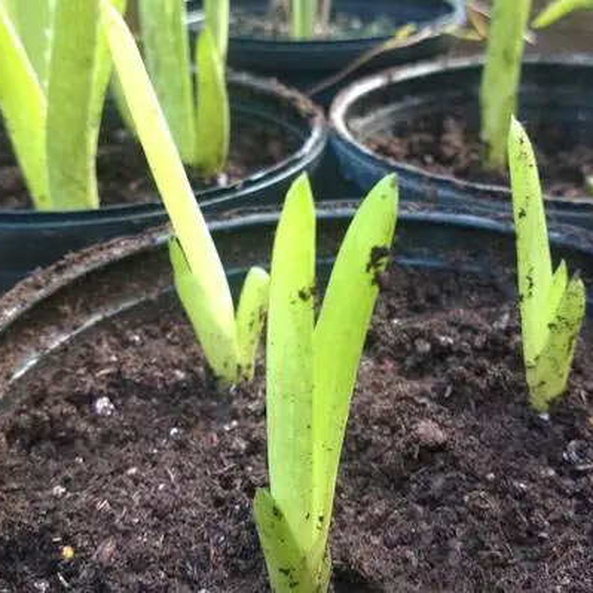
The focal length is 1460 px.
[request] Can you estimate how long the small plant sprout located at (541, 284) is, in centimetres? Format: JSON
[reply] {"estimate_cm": 7.8}
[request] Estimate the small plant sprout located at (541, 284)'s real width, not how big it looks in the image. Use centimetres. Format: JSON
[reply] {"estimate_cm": 1.7}
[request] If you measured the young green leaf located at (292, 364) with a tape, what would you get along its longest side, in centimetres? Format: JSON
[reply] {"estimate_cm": 8.8}
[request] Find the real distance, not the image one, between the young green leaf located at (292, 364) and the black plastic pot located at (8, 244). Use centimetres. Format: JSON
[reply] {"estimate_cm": 16.4}
